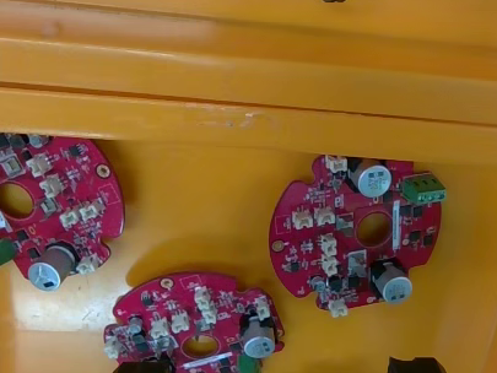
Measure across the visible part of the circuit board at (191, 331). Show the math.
Actual size: about 9.4 cm
Edges: (104, 331), (282, 331)
Size in the image = 282 - 104 = 178 px
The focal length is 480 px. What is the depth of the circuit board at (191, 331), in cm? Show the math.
Depth = focal length * actual size / size in the image = 480 * 9.4 / 178 = 25.3 cm
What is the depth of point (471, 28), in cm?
22.0
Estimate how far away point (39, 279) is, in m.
0.22
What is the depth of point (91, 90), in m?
0.16
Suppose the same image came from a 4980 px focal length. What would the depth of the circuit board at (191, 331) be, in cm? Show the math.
Depth = focal length * actual size / size in the image = 4980 * 9.4 / 178 = 263.0 cm
